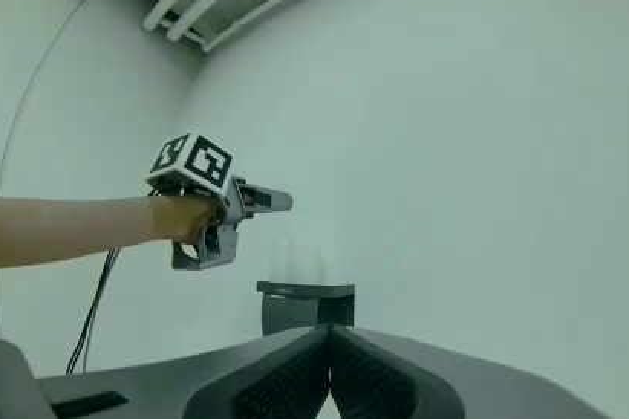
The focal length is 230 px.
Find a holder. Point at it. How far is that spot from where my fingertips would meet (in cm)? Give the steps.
Where the fingertips would meet: at (321, 325), depth: about 10.7 cm
Holder: at (302, 303), depth: about 37.4 cm
Ahead = object depth - fingertip depth = 37.4 - 10.7 = 26.7 cm
Right of the fingertips: about -4.9 cm
Down from the fingertips: about 9.3 cm
Distance = sqrt(ahead^2 + right^2 + down^2) = sqrt(26.7^2 + (-4.9)^2 + 9.3^2) = 28.7 cm
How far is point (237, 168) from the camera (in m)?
0.71
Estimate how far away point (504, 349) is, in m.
0.29
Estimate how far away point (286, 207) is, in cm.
34.3
